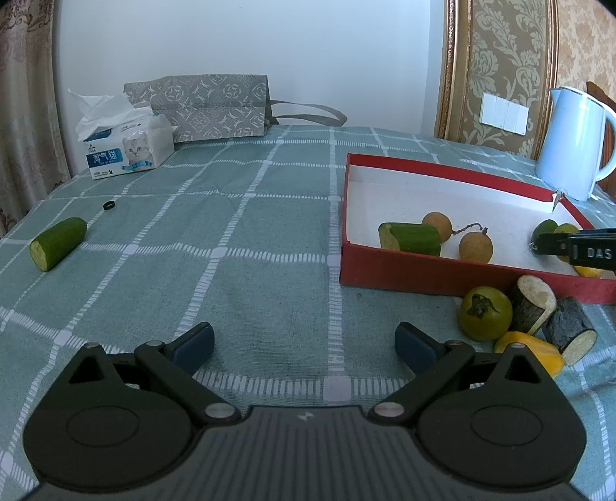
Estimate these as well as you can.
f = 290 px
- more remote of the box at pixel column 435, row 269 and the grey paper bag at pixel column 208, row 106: the grey paper bag
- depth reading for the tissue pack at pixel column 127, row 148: 351 millimeters
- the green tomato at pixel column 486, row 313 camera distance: 137 millimeters
